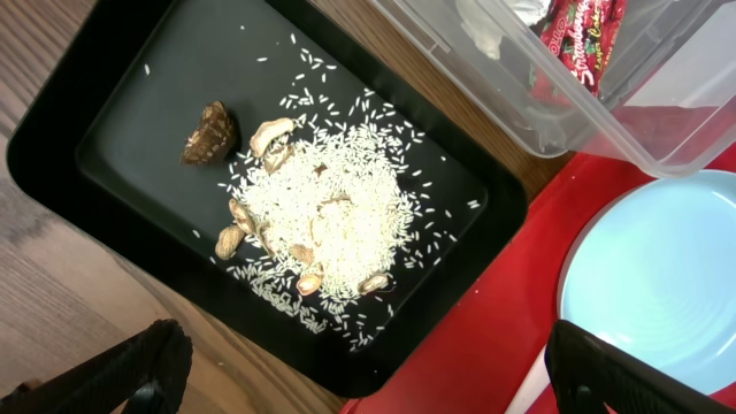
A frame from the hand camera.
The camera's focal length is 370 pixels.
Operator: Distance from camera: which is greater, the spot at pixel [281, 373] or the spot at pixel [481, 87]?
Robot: spot at pixel [281, 373]
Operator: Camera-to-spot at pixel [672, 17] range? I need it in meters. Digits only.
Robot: 0.250
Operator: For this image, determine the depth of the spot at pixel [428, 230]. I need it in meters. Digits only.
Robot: 0.272
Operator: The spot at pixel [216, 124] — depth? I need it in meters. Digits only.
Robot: 0.225
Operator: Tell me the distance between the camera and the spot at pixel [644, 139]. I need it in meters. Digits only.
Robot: 0.197
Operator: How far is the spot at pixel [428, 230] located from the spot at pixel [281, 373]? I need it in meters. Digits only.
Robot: 0.160
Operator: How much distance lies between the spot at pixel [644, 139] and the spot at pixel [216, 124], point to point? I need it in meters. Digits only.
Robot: 0.241
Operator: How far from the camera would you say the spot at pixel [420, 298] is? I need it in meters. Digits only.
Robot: 0.277
